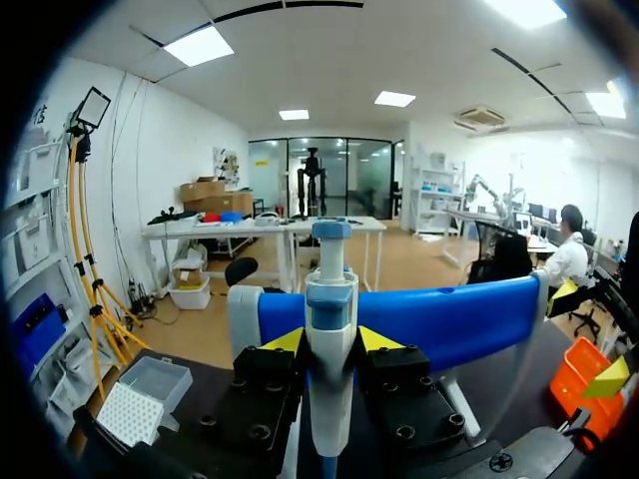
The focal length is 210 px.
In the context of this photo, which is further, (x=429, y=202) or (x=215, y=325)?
(x=429, y=202)

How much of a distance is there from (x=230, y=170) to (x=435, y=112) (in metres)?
4.347

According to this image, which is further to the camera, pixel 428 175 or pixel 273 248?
pixel 428 175

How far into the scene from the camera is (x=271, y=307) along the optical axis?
127mm

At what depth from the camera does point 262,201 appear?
4138 millimetres

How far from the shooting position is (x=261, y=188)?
214.67 inches

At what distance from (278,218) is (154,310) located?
5.338 feet

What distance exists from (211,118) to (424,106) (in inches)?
153.27

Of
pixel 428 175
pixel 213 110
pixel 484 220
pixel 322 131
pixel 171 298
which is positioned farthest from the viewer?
pixel 322 131

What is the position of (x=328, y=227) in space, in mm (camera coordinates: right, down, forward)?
(0, -10, 92)

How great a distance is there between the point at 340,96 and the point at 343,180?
267.7cm

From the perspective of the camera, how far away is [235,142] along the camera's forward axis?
13.688ft

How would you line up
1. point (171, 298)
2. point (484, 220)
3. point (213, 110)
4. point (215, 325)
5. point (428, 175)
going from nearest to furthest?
point (215, 325)
point (171, 298)
point (484, 220)
point (213, 110)
point (428, 175)

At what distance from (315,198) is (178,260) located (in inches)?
81.37

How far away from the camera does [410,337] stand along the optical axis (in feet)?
0.427

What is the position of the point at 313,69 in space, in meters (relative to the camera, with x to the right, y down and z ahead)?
(-0.212, -2.299, 1.968)

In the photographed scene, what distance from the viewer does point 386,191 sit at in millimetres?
5594

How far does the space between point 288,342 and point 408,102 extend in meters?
3.924

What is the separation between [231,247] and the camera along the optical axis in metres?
2.782

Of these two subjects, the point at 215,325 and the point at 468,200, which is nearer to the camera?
the point at 215,325

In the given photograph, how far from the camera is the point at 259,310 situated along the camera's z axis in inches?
4.99

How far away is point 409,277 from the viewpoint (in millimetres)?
2389

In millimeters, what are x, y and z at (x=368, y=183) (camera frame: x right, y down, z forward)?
(1070, -1811, 5517)
